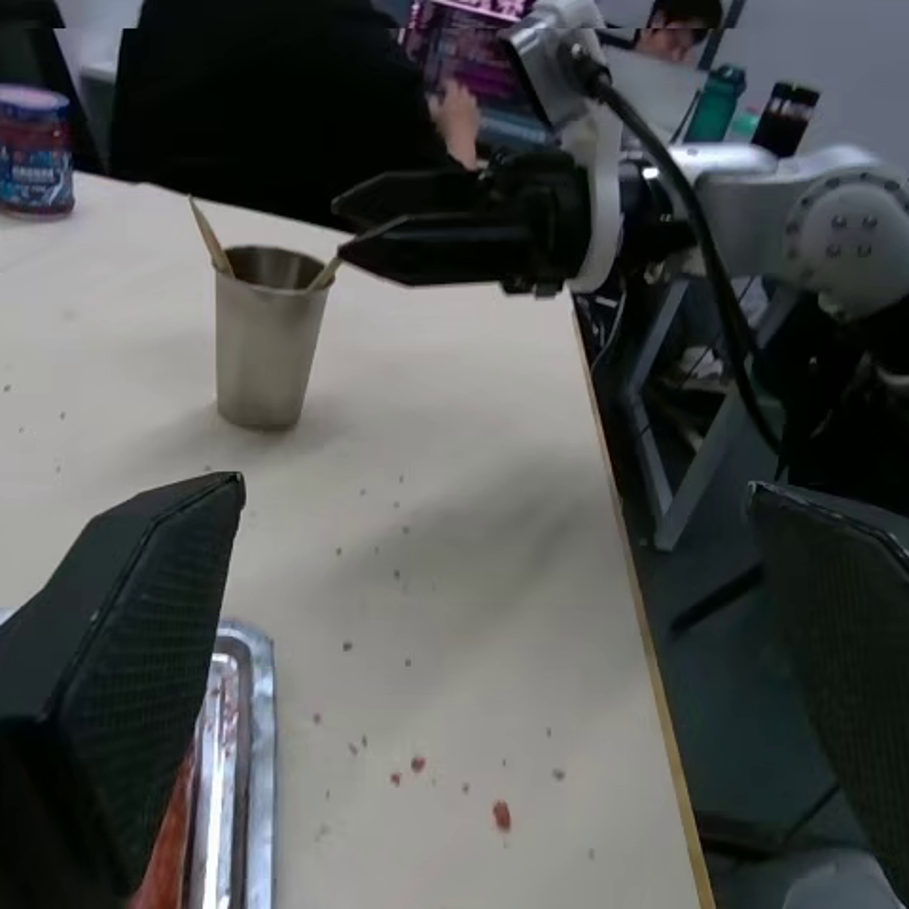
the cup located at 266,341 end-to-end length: 3.7 in.
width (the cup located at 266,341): 1.9 in.
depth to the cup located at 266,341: 14.5 in.
